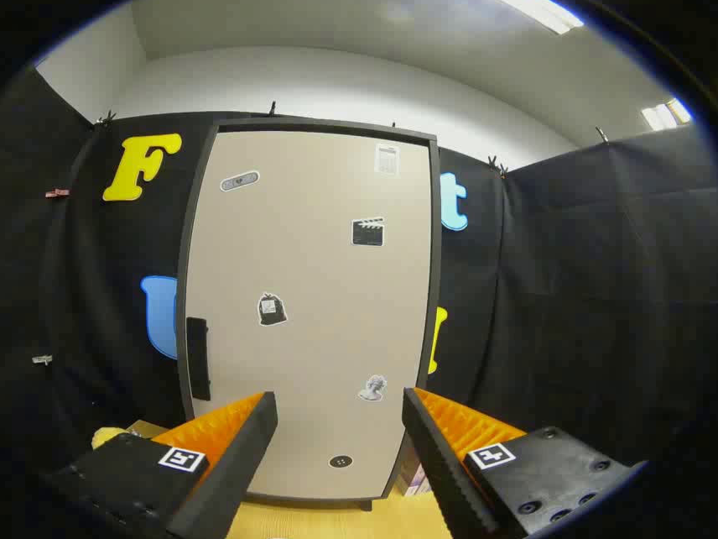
**Question:** Is the distance from the camera to pixel x=487, y=260 smaller than the distance from the camera to the tall shoe cabinet at x=309, y=300?
Options: Yes | No
**Answer:** No

**Question:** distance camera pixel x=440, y=387
Options: 1079 millimetres | 2051 millimetres
**Answer:** 1079 millimetres

**Question:** Report the depth value at pixel x=290, y=381.
Options: 331 millimetres | 113 millimetres | 193 millimetres
**Answer:** 331 millimetres

**Question:** Answer this for the image: pixel x=368, y=288 closer to the camera than pixel x=450, y=279?
Options: Yes | No
**Answer:** Yes

